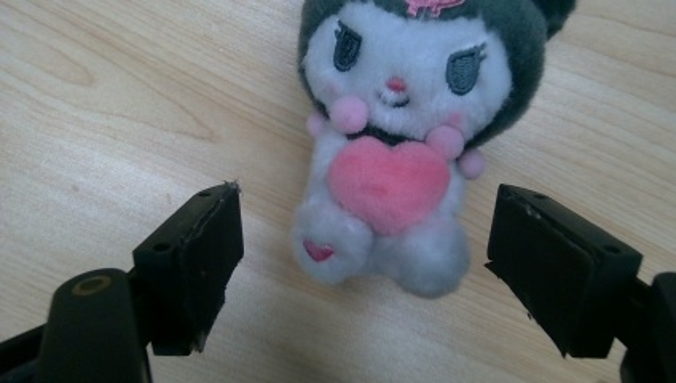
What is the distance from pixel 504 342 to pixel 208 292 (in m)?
0.13

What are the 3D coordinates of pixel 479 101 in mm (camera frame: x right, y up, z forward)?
(36, 23, 88)

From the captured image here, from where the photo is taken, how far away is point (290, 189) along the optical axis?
13.4 cm

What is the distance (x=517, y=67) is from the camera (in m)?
0.09

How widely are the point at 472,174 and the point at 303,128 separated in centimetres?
6.8

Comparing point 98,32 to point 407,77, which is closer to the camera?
point 407,77

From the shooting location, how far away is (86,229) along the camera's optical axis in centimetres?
13.1

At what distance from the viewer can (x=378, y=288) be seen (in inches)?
5.49

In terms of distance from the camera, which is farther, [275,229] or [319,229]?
[275,229]

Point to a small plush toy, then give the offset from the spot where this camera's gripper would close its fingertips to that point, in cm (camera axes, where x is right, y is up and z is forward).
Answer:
(394, 134), offset (0.6, 2.2, -2.0)

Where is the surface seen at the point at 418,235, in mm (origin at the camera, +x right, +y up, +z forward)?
(20, -11, 86)

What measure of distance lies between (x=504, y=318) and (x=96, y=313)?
0.14 meters

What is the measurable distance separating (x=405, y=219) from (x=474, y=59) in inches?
1.68

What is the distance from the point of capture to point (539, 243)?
0.08 meters

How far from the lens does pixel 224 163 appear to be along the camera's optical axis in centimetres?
13.2

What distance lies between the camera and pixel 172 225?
0.239ft

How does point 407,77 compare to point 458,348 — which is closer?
point 407,77

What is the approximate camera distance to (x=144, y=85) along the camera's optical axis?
12.8 centimetres
